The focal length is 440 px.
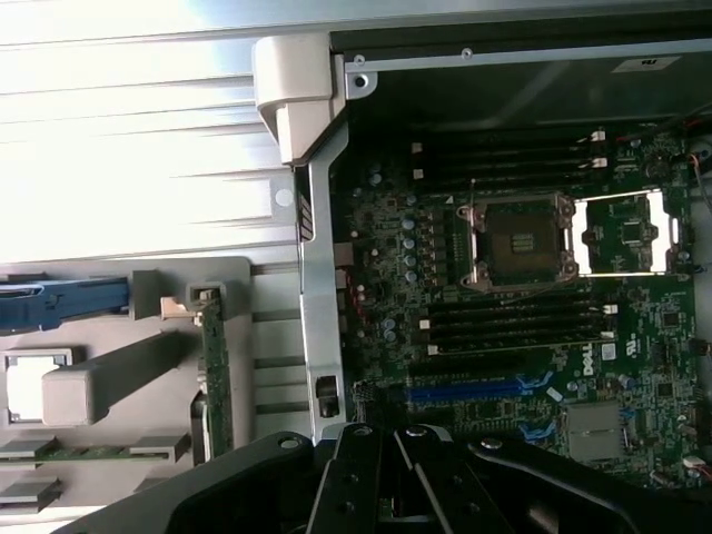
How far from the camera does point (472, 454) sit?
10.0 centimetres

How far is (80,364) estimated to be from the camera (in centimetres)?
24.2

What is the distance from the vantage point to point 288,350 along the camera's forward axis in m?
0.373

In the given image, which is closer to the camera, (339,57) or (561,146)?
(339,57)

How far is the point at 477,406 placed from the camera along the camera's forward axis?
357mm

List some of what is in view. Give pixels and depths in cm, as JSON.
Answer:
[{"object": "case wall", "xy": [317, 335], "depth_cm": 20.3}, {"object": "graphics card", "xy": [215, 377], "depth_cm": 30.4}, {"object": "motherboard", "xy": [501, 335], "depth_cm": 35.3}]

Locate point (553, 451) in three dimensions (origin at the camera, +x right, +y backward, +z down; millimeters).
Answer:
(164, -358, 147)

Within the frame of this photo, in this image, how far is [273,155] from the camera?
367 mm

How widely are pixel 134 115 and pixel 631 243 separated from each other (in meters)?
0.426

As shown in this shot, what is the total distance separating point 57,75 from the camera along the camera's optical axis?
0.365 m

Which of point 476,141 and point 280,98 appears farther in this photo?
point 476,141

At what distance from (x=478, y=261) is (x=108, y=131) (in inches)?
12.88

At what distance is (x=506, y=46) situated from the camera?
0.665ft

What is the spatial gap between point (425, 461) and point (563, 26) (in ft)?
0.687

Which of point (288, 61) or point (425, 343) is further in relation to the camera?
point (425, 343)

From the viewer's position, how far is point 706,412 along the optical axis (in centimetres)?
36.1

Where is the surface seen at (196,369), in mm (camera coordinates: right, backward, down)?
(-133, -368, 82)

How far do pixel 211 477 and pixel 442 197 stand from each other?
29.9cm
